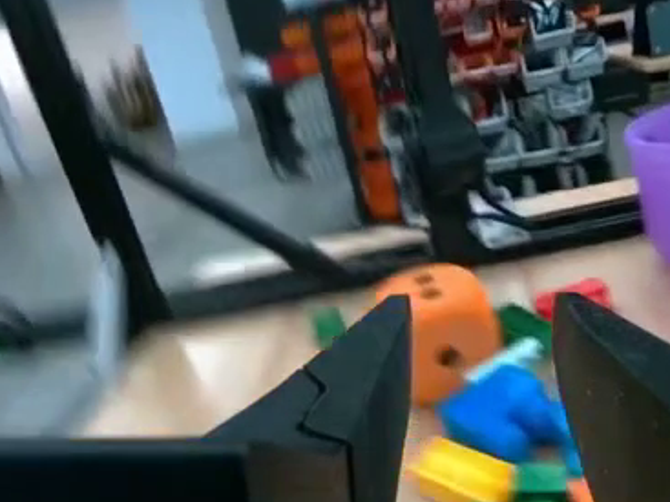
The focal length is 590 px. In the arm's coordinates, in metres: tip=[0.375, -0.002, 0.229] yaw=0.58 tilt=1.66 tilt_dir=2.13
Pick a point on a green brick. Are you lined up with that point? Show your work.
Green brick: pixel (523, 324)
Spot straight below the gripper: below the picture
Offset right in the picture ≈ 0.033 m
Offset up in the picture ≈ 0.342 m
Picture right, in the arm's axes = (cos(yaw), sin(yaw)) = (cos(0.58), sin(0.58)) = (0.836, 0.548)
Picture up, in the arm's axes = (-sin(yaw), cos(yaw)) = (-0.548, 0.836)
Move = offset right × picture right + offset up × picture up = 0.033 × (0.836, 0.548) + 0.342 × (-0.548, 0.836) = (-0.160, 0.304) m
Goal = tip + move = (0.375, -0.002) + (-0.160, 0.304) = (0.215, 0.302) m
Length of the move = √((-0.160)² + 0.304²) = 0.344 m
Lined up (within 0.02 m)? 0.344 ≥ 0.02, so no
